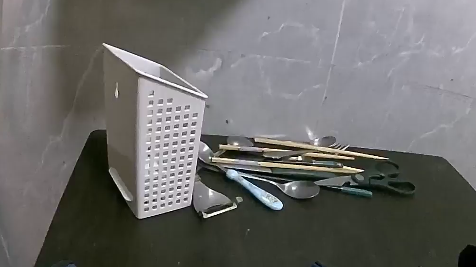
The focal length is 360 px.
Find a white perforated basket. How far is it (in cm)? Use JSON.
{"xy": [153, 111], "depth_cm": 32.8}
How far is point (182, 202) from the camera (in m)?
0.415
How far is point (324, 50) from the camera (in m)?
0.508
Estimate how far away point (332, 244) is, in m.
0.390
